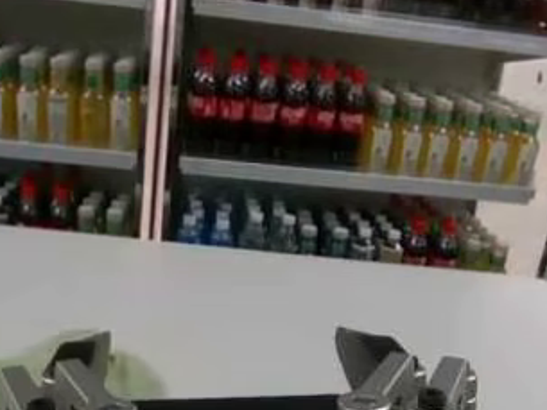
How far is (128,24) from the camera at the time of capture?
163.0 cm

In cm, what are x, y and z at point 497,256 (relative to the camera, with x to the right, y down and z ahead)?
(56.7, 13.5, 154.0)

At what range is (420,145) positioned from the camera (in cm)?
147.4

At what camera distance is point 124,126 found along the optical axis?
1384mm

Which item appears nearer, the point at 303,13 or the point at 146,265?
the point at 146,265

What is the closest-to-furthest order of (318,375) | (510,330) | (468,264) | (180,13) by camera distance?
1. (318,375)
2. (510,330)
3. (180,13)
4. (468,264)

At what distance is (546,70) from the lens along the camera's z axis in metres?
1.651

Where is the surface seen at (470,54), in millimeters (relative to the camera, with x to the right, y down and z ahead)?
(559, -425, 1771)

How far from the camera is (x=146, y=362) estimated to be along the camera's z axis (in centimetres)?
38.8

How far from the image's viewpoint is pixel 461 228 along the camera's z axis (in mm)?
1608

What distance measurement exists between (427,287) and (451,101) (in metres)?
1.025

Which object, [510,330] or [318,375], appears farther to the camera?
[510,330]

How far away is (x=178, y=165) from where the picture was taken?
4.500 ft

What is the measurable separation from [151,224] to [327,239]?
0.447 meters

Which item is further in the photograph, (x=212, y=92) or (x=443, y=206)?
(x=443, y=206)

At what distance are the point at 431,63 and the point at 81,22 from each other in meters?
0.980

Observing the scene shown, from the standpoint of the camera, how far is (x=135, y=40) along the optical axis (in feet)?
5.404

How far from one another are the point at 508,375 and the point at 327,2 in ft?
3.764

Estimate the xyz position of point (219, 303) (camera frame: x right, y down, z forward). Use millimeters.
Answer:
(-46, 83, 494)

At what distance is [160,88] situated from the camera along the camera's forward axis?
1259 mm

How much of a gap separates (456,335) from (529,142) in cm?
113.6

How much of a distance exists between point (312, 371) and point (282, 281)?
155mm

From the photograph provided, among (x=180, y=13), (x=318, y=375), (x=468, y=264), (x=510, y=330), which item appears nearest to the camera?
(x=318, y=375)
